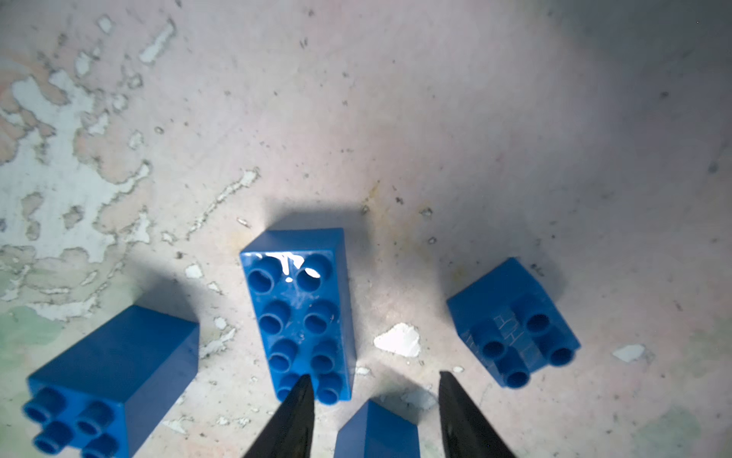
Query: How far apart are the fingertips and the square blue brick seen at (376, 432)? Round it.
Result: About 0.04 m from the square blue brick seen at (376, 432).
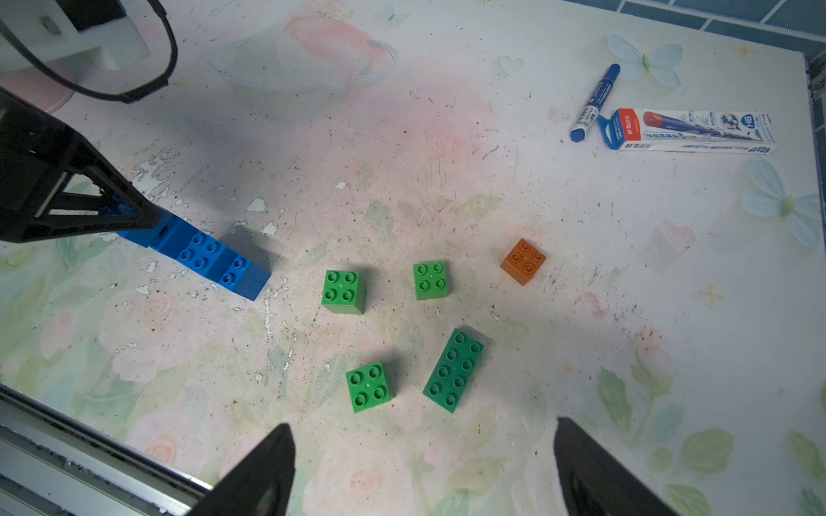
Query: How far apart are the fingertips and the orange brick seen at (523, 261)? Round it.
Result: About 0.23 m from the orange brick seen at (523, 261).
